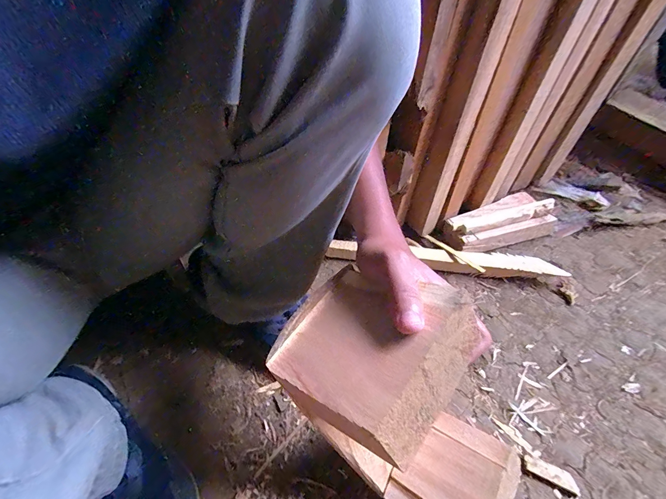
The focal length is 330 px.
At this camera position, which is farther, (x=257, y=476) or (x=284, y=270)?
(x=257, y=476)

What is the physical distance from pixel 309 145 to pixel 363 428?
6.60 inches

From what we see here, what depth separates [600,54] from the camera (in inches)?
21.63

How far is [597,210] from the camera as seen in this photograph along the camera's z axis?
0.666 metres

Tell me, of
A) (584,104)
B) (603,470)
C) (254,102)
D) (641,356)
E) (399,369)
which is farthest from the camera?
(584,104)

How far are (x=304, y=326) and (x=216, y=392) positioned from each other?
0.970ft

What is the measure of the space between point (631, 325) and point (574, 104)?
1.379 ft

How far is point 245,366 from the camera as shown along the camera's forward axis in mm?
499

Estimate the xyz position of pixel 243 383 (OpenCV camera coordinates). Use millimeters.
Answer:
(-132, 199, 485)

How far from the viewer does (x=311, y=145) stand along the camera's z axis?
20.5 cm

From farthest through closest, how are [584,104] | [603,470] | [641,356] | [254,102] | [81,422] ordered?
1. [584,104]
2. [641,356]
3. [603,470]
4. [81,422]
5. [254,102]

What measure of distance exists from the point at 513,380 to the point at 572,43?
48.8 centimetres

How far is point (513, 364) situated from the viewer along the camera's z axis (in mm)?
490

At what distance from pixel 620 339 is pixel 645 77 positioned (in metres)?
0.800

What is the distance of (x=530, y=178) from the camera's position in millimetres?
766

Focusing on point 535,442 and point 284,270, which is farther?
point 535,442

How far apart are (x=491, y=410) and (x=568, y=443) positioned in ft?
0.309

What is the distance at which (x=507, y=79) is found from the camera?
506 millimetres

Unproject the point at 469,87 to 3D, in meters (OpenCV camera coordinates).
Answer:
(0.190, -0.226, 0.455)

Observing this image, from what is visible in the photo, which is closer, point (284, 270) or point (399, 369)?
point (399, 369)

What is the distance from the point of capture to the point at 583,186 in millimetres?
726

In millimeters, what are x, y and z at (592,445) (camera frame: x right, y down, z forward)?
(331, 250, 418)

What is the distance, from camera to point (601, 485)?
1.286 feet
